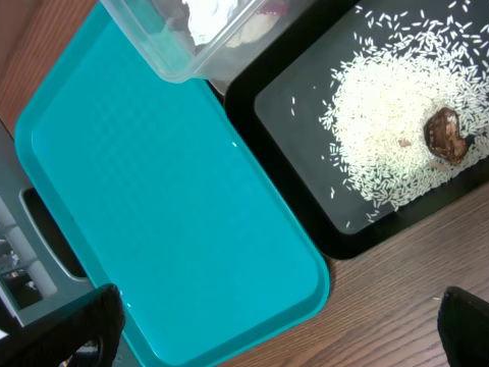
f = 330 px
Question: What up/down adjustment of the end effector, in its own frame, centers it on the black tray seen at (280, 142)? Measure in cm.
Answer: down by 2.8

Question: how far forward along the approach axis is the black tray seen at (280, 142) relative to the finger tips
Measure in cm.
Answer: 24.1

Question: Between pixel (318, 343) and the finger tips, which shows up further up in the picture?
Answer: the finger tips

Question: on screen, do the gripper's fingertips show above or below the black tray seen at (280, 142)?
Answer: below

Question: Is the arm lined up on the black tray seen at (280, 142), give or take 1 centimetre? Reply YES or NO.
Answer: NO

